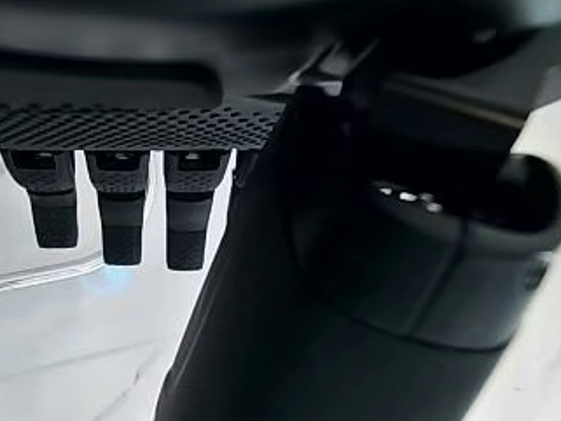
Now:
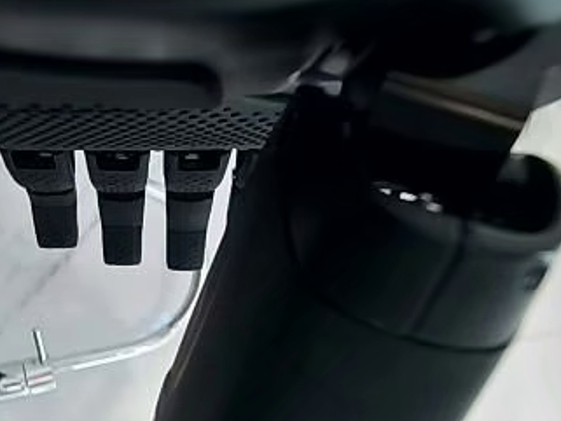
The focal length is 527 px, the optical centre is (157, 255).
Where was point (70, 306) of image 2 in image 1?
[8, 224]
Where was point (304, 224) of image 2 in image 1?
on the gripper
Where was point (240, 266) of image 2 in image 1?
on the gripper
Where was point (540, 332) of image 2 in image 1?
hidden
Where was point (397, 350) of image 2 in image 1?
on the gripper
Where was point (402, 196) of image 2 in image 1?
on the gripper
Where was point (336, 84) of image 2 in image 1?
on the gripper
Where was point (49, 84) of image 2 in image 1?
on the gripper
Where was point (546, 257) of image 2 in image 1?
on the gripper
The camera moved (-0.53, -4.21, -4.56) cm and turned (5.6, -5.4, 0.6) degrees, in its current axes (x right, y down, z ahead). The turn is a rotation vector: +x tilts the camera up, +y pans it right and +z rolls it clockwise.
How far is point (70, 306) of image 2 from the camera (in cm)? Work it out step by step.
In image 1: (8, 224)
Lens distortion: small
With the camera's turn undone = (8, 224) rotated by (-5.6, 5.4, -0.6) degrees = (60, 277)
Shift in y = 277 - 306 = -29 px
Pixels from centre = 277 - 255 = 22 px
Depth = (focal length * move down - pixels from centre * move ahead) / shift = (527 * (-4.21) - 22 * (-4.56)) / (-29) = (-2218.67 - (-100.32)) / (-29) = -2118.35 / (-29) = 73.0 cm
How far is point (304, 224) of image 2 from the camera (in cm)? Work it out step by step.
In image 1: it moves with the camera, so can't triangulate
Depth by eye ≈ 6.3 cm
